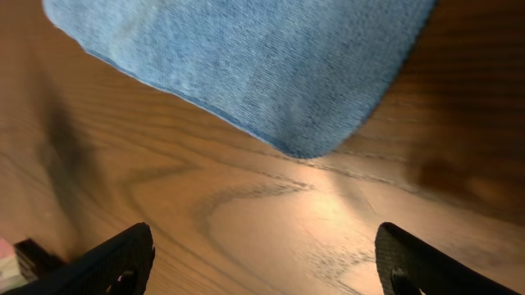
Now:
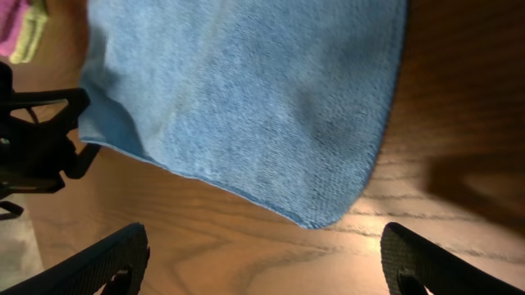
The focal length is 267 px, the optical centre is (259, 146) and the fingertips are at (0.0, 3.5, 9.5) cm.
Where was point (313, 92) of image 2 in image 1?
[334, 7]
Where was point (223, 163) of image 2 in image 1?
[205, 78]
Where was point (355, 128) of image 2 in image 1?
[372, 56]
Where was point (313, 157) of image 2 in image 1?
[317, 82]
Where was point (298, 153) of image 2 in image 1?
[297, 77]
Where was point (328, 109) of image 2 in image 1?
[348, 29]
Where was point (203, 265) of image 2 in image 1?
[164, 188]
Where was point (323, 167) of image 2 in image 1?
[326, 94]
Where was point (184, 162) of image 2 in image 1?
[158, 71]
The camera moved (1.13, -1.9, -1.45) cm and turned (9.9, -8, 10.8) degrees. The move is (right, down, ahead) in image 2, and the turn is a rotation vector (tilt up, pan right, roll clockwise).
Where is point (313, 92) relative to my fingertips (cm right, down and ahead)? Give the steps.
In image 1: (334, 7)
Lens distortion: small
With the camera's turn undone = (334, 7) rotated by (-9.9, 8, -10.8) degrees = (346, 42)
Disparity in y = 42 - 92 = -50 px
Pixels from centre = 42 - 146 = -104 px
Depth = (focal length · move down - pixels from centre · move ahead) / disparity = (267 · (-1.9) - (-104) · (-1.45)) / (-50) = (-507.3 - 150.8) / (-50) = -658.1 / (-50) = 13.2 cm
Right of the camera = (x - centre x) · depth / focal length = (313 - 259) · 13.2 / 267 = 2.7 cm
Down from the camera = (y - centre y) · depth / focal length = (92 - 146) · 13.2 / 267 = -2.7 cm
From the fingertips = (right, down, depth) - fingertips = (2.7, -2.7, 13.2) - (0.0, 3.5, 9.5) = (2.7, -6.2, 3.7) cm
Would the fingertips close on that exact spot? no
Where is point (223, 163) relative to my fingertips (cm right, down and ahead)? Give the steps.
In image 1: (205, 78)
Lens distortion: small
With the camera's turn undone = (205, 78) rotated by (-9.9, 8, -10.8) degrees = (237, 133)
Disparity in y = 133 - 163 = -30 px
Pixels from centre = 133 - 146 = -13 px
Depth = (focal length · move down - pixels from centre · move ahead) / disparity = (267 · (-1.9) - (-13) · (-1.45)) / (-30) = (-507.3 - 18.85) / (-30) = -526.15 / (-30) = 17.5 cm
Right of the camera = (x - centre x) · depth / focal length = (223 - 259) · 17.5 / 267 = -2.4 cm
Down from the camera = (y - centre y) · depth / focal length = (163 - 146) · 17.5 / 267 = 1.1 cm
From the fingertips = (right, down, depth) - fingertips = (-2.4, 1.1, 17.5) - (0.0, 3.5, 9.5) = (-2.4, -2.4, 8.0) cm
Would the fingertips close on that exact spot? no
